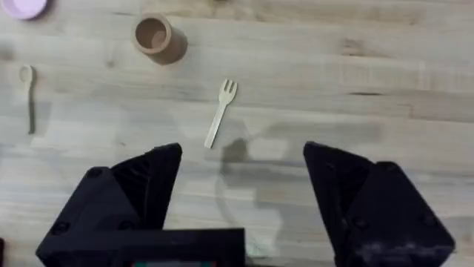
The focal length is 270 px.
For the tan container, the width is 5.1 cm.
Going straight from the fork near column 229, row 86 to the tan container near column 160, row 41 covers 12.6 cm.
